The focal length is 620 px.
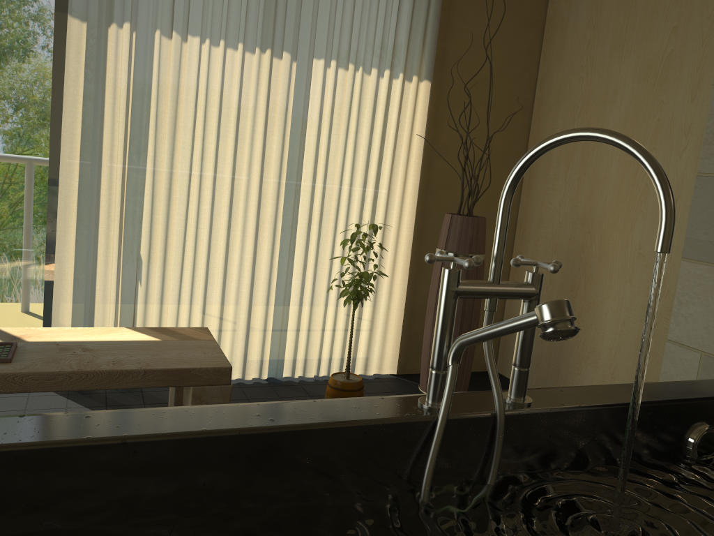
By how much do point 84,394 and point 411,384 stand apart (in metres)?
1.64

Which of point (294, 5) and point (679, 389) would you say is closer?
point (679, 389)

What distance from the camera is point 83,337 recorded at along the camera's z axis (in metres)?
2.29

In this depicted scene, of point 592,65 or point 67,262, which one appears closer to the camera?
point 67,262

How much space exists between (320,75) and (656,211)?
5.53 ft

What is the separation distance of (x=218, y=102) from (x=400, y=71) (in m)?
0.96

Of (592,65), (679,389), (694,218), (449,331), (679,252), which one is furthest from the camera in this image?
(592,65)

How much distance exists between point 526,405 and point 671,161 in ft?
6.87

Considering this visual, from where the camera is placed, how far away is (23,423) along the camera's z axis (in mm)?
783

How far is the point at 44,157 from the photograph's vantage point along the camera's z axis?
2801 mm

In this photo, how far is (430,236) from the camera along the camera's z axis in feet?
11.3

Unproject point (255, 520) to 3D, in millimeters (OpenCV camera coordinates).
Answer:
(-136, 351, 827)

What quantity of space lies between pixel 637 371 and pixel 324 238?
2.38 metres

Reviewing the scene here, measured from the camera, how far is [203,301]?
299 cm

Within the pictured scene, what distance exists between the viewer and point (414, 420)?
3.09 feet

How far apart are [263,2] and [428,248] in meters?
1.53

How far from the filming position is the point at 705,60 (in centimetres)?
257

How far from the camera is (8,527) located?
737 mm

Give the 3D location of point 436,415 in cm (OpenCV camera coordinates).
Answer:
(12, 24, 96)

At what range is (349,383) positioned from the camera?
2573mm

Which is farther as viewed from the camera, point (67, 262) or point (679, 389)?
point (67, 262)

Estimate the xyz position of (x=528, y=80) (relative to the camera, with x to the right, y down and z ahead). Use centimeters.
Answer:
(98, -102, 353)

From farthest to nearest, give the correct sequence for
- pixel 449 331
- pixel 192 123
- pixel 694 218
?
pixel 192 123 > pixel 694 218 > pixel 449 331
